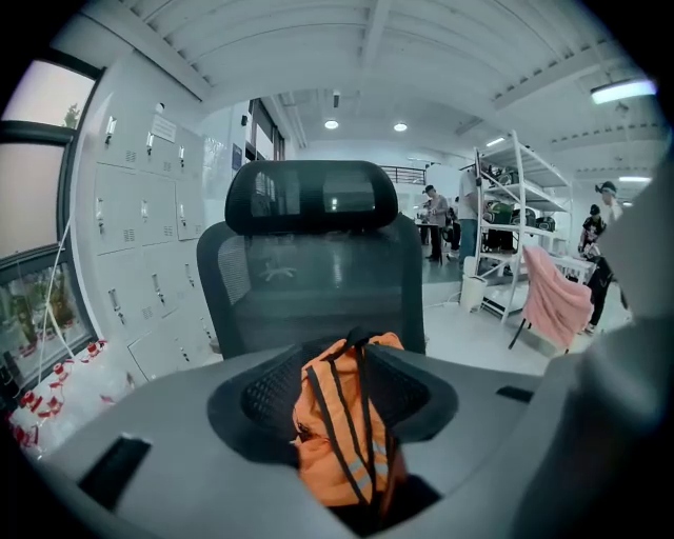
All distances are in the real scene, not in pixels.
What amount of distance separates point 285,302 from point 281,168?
0.281 metres

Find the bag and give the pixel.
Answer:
[337, 433]

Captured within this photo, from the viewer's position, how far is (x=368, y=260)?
1.168 ft

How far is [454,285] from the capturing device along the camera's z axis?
1743 mm

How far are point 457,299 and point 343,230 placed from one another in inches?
85.00

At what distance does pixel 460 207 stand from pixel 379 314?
101.78 inches

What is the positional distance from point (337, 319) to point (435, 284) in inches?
71.82

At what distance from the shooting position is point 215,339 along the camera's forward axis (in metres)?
1.129

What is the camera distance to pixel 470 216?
1.811m

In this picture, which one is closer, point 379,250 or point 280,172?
point 280,172

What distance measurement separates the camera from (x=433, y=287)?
1738 mm

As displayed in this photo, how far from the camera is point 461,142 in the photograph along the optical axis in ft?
13.943

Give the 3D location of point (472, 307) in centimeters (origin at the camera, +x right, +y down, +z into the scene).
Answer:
(159.4, 45.0, 152.0)

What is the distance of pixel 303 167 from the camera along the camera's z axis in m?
0.302

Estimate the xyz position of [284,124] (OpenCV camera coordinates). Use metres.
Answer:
(-1.674, -4.701, 3.966)

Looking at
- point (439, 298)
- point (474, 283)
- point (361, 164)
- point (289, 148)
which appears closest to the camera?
point (361, 164)

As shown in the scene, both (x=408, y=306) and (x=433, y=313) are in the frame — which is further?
(x=433, y=313)

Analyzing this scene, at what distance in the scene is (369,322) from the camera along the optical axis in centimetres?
35.2
